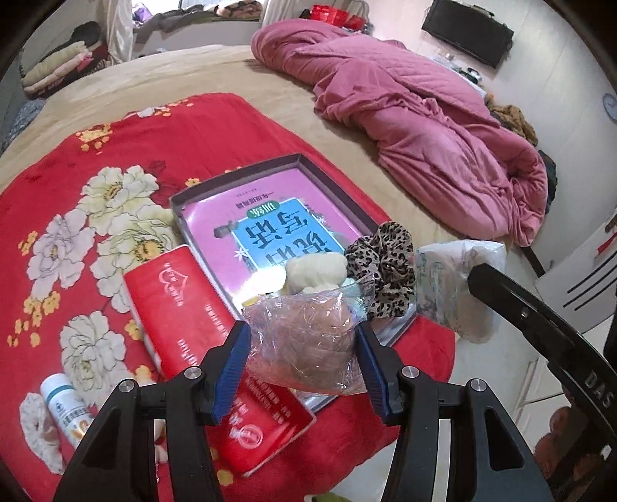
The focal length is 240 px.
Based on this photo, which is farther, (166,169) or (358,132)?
(358,132)

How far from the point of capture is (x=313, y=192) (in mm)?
367

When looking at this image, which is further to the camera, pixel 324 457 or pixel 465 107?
pixel 465 107

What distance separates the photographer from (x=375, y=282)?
0.246m

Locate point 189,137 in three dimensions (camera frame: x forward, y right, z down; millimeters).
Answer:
(385, -227, -252)

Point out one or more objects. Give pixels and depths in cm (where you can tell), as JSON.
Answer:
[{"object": "red box", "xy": [201, 328], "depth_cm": 15.5}, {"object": "clear bag", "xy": [307, 344]}, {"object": "small bottle", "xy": [66, 406]}, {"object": "leopard scrunchie", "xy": [382, 274], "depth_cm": 25.1}, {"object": "small cream plush", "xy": [314, 272], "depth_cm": 22.4}, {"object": "shallow tray", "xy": [239, 174], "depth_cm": 32.7}]

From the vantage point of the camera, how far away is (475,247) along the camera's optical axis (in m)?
0.109

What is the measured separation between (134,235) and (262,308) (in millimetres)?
261

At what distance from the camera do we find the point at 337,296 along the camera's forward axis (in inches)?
4.52

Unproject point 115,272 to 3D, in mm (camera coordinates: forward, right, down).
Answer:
(227, -235, 9)

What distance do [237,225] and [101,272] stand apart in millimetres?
198

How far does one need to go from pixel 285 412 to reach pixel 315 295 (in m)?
0.092

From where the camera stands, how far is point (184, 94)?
1.672 feet

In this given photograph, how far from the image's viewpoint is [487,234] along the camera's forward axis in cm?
43.3

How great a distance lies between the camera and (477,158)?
42.0 cm

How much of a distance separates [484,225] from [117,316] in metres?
0.660

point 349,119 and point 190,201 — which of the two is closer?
point 190,201

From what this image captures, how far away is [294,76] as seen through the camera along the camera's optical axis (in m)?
0.703
